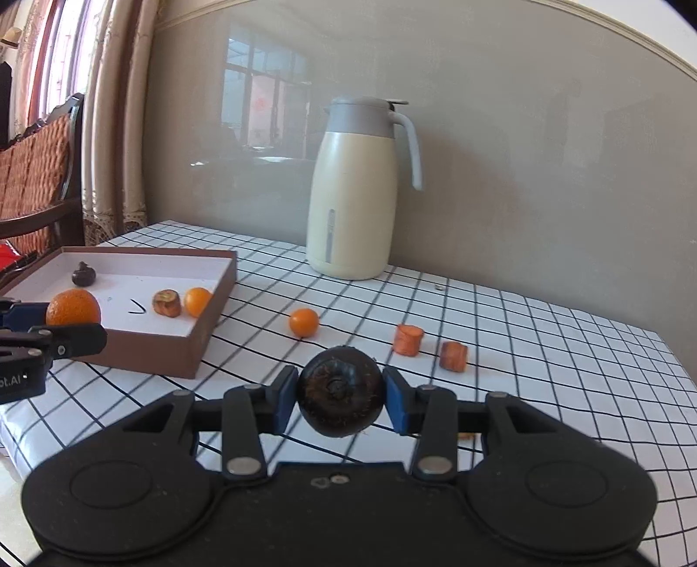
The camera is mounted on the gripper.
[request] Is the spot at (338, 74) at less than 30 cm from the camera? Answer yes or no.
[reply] No.
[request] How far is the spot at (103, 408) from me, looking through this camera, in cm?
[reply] 21.3 cm.
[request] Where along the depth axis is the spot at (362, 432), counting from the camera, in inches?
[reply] 9.4 in.
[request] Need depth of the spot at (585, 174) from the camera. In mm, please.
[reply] 408 mm.
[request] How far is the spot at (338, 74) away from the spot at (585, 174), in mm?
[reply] 473 mm.
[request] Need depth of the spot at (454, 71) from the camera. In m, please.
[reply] 0.427 m.
